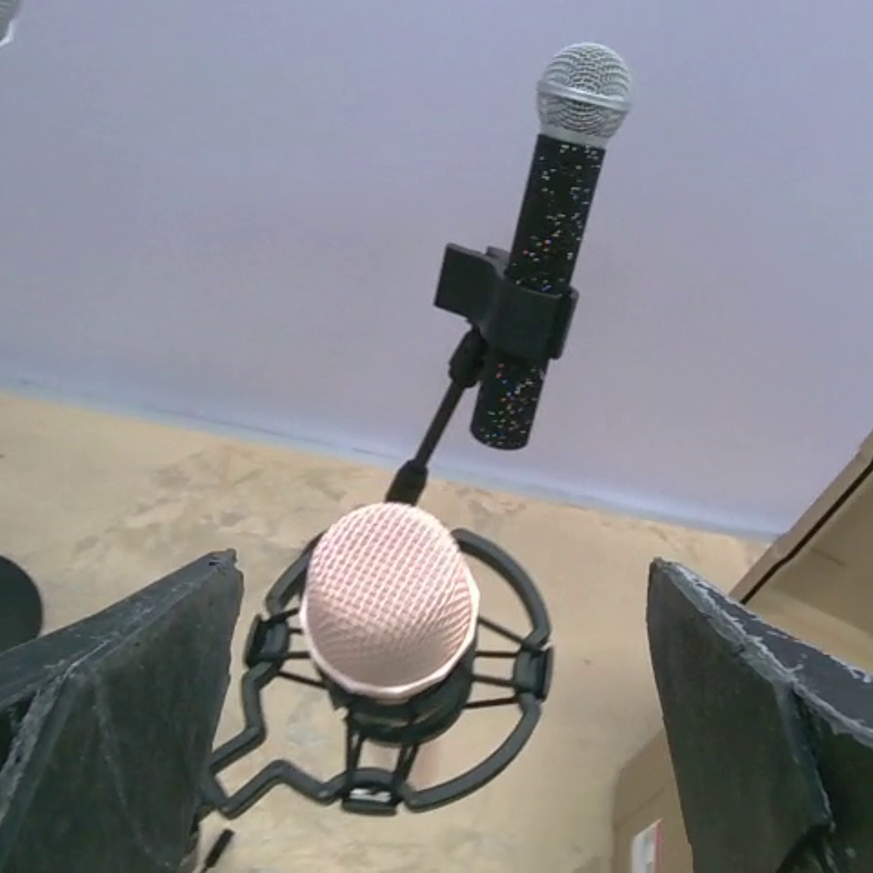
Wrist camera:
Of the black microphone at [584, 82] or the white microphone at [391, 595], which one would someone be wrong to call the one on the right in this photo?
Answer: The white microphone
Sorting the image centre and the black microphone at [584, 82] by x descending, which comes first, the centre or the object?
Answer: The object
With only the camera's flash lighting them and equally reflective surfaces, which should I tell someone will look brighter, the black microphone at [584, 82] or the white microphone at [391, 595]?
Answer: The white microphone
